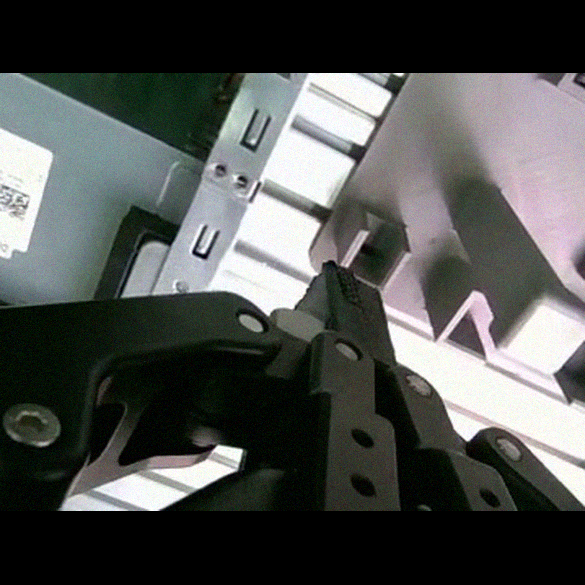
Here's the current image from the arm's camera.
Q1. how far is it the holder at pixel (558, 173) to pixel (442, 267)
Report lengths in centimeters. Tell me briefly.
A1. Approximately 8.0 centimetres.

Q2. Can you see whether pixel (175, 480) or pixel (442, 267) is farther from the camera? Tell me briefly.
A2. Pixel (175, 480) is the farther one.

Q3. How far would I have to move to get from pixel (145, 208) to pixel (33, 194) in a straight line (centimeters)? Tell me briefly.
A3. Somewhere around 3.6 centimetres.

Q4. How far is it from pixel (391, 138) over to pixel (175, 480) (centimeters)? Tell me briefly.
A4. I'd say 28.5 centimetres.

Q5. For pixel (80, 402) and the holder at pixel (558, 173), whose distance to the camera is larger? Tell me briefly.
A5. The holder at pixel (558, 173) is more distant.

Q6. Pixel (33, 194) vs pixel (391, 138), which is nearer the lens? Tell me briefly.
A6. Should be pixel (33, 194).

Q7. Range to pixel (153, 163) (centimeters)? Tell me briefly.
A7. Roughly 20.3 centimetres from the viewpoint.

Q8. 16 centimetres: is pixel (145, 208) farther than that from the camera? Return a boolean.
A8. true

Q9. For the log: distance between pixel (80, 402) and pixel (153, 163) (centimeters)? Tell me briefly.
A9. It's about 13.4 centimetres.

